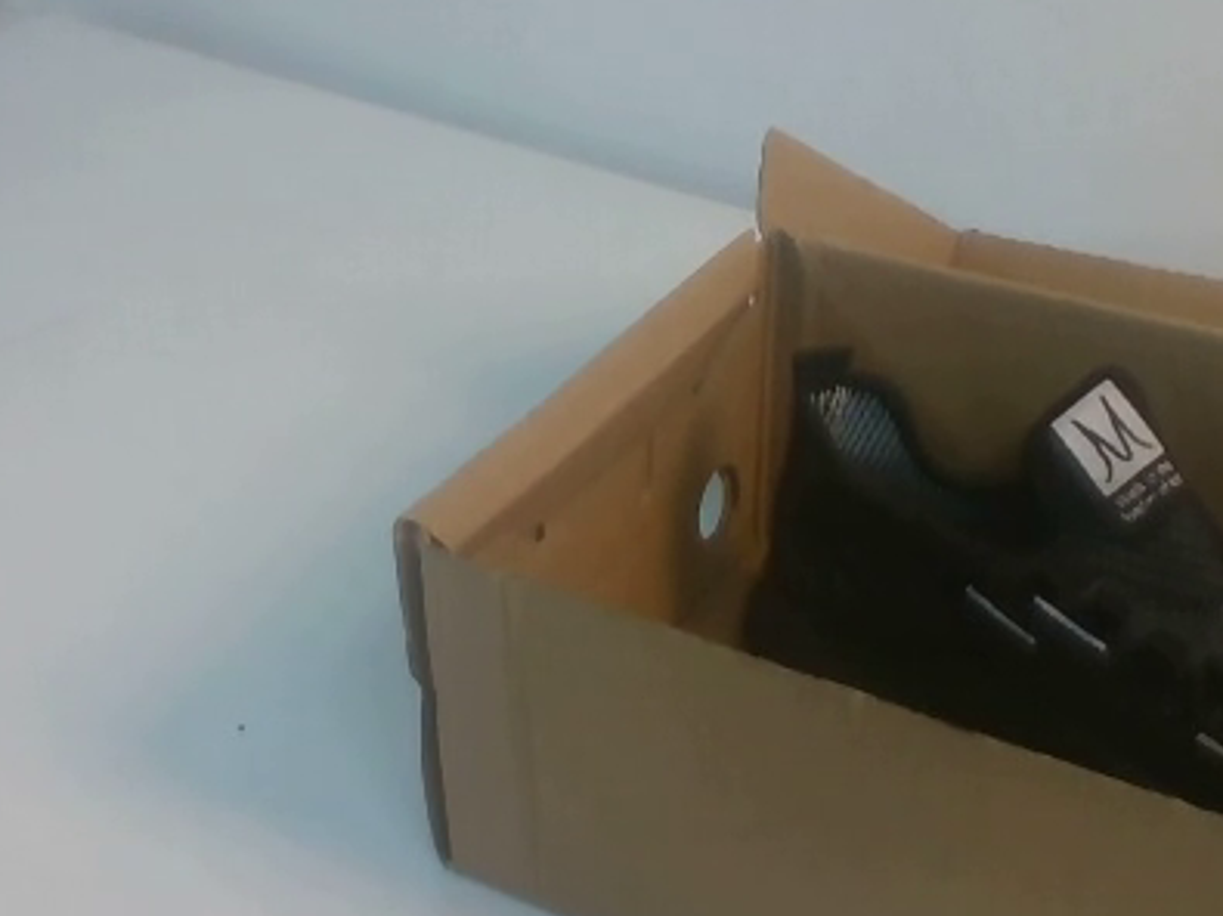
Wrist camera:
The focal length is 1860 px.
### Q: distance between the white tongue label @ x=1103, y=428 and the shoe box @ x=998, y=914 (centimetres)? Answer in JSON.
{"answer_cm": 17.1}

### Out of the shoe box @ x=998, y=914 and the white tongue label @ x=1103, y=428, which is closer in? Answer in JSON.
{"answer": "shoe box"}

